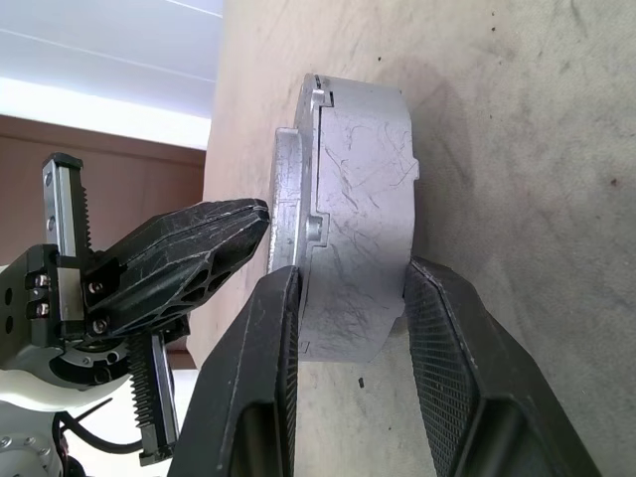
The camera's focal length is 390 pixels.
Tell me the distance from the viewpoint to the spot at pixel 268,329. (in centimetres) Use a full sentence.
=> From the lens, the spot at pixel 268,329 is about 7 cm away.
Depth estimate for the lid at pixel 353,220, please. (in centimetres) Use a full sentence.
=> Relative to the camera, the lid at pixel 353,220 sits at a depth of 9 cm.
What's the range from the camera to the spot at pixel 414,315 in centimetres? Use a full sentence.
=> In this image, the depth of the spot at pixel 414,315 is roughly 9 cm.
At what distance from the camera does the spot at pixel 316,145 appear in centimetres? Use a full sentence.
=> Along the camera's viewing axis, the spot at pixel 316,145 is 9 cm out.
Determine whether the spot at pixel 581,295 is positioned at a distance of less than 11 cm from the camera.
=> Yes.
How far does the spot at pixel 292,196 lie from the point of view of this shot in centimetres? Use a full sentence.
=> From the viewpoint of this photo, the spot at pixel 292,196 is 10 cm away.
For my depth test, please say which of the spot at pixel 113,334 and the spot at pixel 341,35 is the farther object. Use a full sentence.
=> Given the spot at pixel 113,334 and the spot at pixel 341,35, the farther one from the lens is the spot at pixel 341,35.
